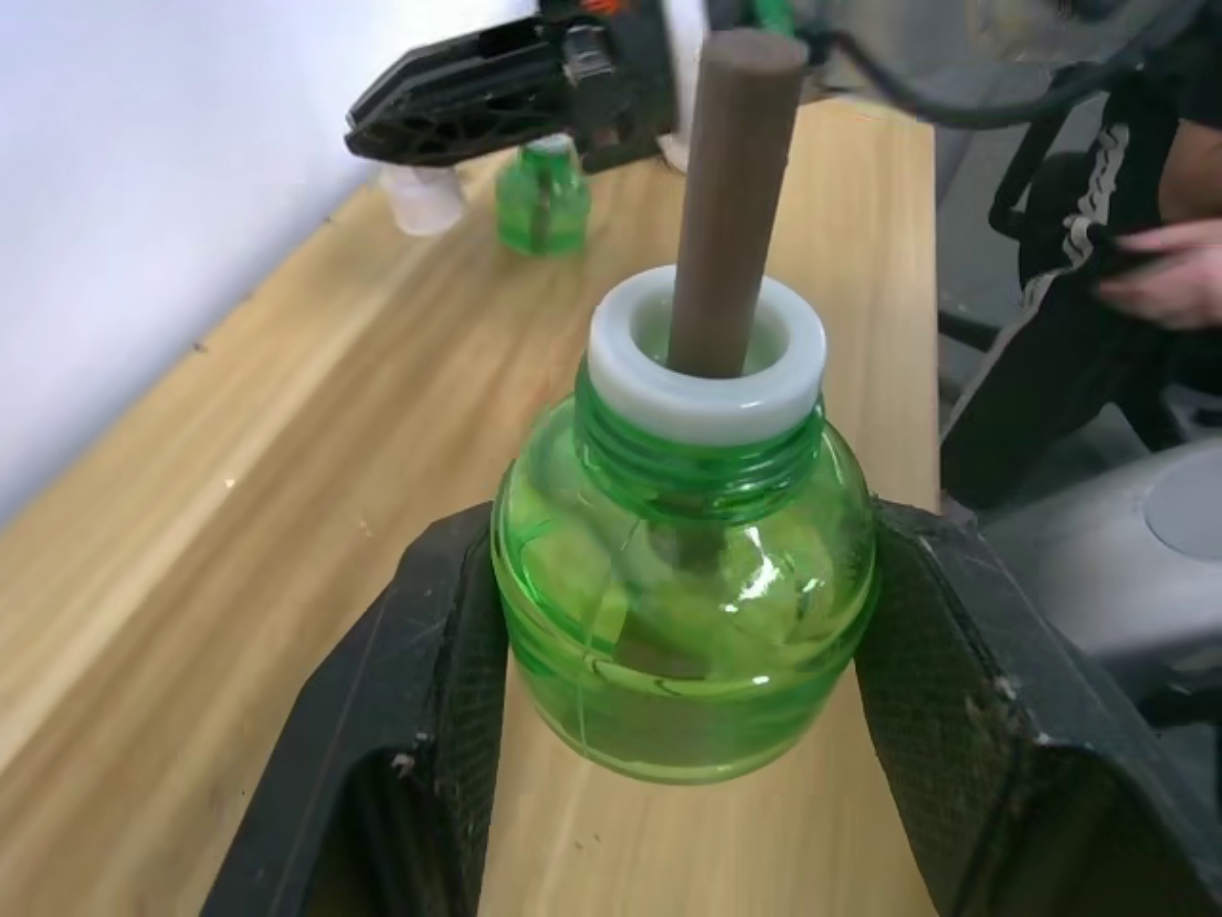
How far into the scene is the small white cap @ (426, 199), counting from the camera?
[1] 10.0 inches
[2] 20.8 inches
[1] 10.0 inches
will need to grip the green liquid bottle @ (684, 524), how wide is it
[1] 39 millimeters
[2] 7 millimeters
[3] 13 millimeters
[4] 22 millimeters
[1] 39 millimeters
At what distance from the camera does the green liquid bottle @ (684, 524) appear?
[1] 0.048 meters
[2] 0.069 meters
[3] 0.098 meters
[2] 0.069 meters
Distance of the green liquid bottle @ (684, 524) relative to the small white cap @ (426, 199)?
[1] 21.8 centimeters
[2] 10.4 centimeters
[1] 21.8 centimeters
